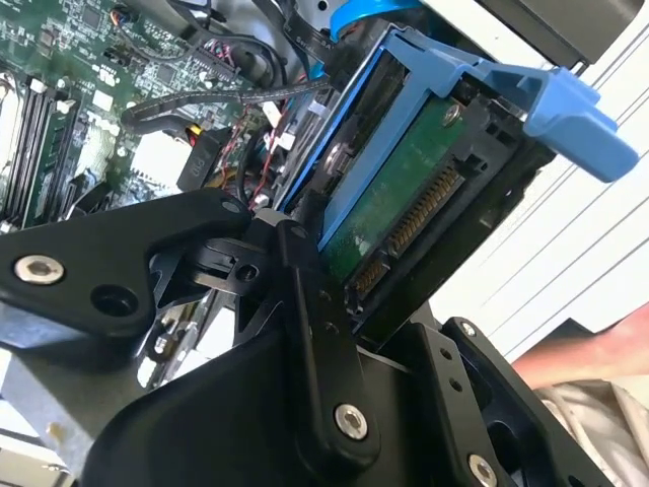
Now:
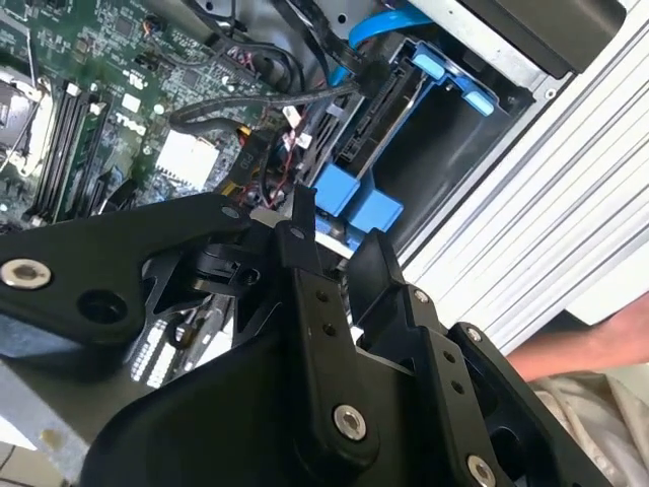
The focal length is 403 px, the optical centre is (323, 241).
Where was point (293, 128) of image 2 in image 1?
[274, 127]
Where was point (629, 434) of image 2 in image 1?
[636, 446]
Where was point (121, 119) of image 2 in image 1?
[92, 118]
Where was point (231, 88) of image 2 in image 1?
[209, 85]
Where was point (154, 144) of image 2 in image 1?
[129, 145]
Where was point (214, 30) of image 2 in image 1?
[189, 22]
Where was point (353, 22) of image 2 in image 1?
[333, 8]
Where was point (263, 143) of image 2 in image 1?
[215, 145]
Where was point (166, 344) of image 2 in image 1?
[146, 357]
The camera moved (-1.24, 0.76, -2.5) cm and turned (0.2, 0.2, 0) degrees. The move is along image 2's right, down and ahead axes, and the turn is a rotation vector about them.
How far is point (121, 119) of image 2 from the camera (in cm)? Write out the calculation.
In image 1: (92, 118)
Lens distortion: small
With the camera's turn undone = (92, 118) rotated by (-0.2, -0.2, 0) degrees = (90, 119)
Shift in x = 90 - 121 = -31 px
Pixels from centre = 90 - 323 = -233 px
Depth = (focal length × move right - pixels from centre × move ahead) / shift = (403 × (-1.24) - (-233) × (-2.5)) / (-31) = (-499.72 - 582.5) / (-31) = -1082.22 / (-31) = 34.9 cm
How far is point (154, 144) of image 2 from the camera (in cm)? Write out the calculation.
In image 1: (129, 145)
Lens distortion: small
With the camera's turn undone = (129, 145) rotated by (-0.2, -0.2, 0) degrees = (127, 146)
Shift in x = 127 - 154 = -27 px
Pixels from centre = 127 - 323 = -196 px
Depth = (focal length × move right - pixels from centre × move ahead) / shift = (403 × (-1.24) - (-196) × (-2.5)) / (-27) = (-499.72 - 490) / (-27) = -989.72 / (-27) = 36.7 cm
